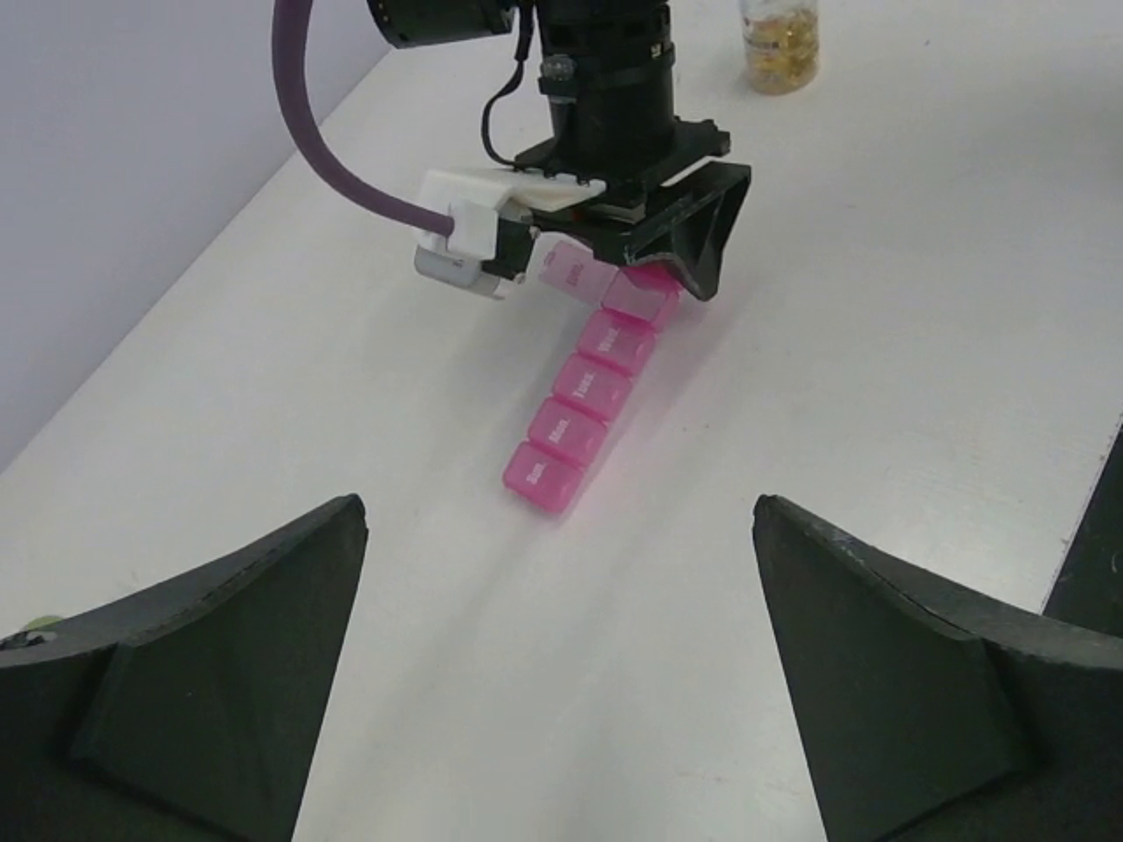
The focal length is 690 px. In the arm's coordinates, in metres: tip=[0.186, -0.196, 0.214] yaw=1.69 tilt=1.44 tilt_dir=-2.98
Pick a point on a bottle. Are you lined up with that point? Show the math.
Bottle: pixel (781, 27)
Going straight down, the gripper lands at: (710, 690)
Gap right in the image ≈ 0.101 m
Gap up in the image ≈ 0.402 m
Image right, in the arm's axes = (cos(yaw), sin(yaw)) = (cos(1.69), sin(1.69)) = (-0.119, 0.993)
Image up, in the arm's axes = (-sin(yaw), cos(yaw)) = (-0.993, -0.119)
Move = gap right * image right + gap up * image up = 0.101 * (-0.119, 0.993) + 0.402 * (-0.993, -0.119) = (-0.411, 0.052) m
Target = tip + move = (0.186, -0.196) + (-0.411, 0.052) = (-0.225, -0.144) m
Length of the move = sqrt((-0.411)^2 + 0.052^2) = 0.414 m
Lined up (within 0.02 m)? 0.414 >= 0.02, so no
